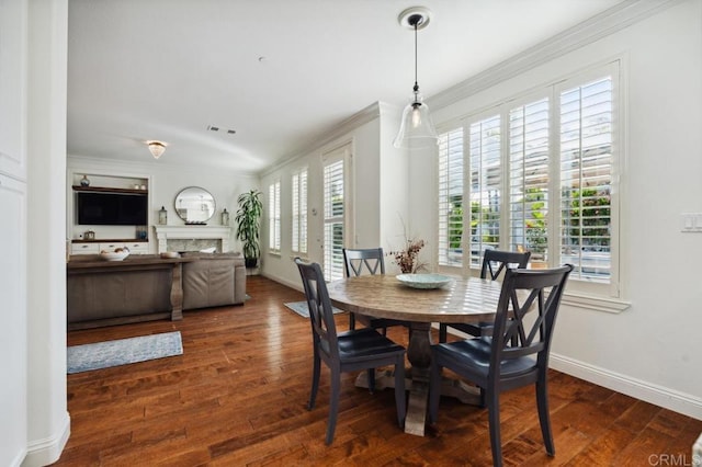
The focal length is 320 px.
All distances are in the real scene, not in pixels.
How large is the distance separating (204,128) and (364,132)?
2359 millimetres

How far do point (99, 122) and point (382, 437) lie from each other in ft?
17.0

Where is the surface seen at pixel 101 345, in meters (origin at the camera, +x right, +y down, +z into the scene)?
(-2.36, 1.06, 3.00)

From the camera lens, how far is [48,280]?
1.48 metres

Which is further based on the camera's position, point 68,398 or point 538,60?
point 538,60

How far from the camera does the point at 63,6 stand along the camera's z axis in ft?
5.08

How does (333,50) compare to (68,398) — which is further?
(333,50)

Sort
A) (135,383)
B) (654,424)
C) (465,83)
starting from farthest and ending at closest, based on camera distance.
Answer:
1. (465,83)
2. (135,383)
3. (654,424)

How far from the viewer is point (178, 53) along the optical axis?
2.63 m

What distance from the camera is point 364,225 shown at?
402 cm

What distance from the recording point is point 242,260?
179 inches

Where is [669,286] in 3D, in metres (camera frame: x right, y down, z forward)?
(1.96, 0.33, 1.95)

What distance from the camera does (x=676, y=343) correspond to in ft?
6.32

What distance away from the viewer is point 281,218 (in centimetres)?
672

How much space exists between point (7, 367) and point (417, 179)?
11.5ft

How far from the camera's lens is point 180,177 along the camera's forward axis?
7.15 metres

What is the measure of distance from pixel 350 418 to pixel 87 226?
23.6 ft

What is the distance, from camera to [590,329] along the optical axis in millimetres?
2312

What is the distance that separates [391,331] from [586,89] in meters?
2.72

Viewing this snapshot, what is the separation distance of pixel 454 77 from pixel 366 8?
4.37ft

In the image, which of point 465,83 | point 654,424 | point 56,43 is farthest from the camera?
point 465,83

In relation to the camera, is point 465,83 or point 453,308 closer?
point 453,308

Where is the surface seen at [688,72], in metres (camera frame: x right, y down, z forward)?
(2.00, -0.95, 1.88)
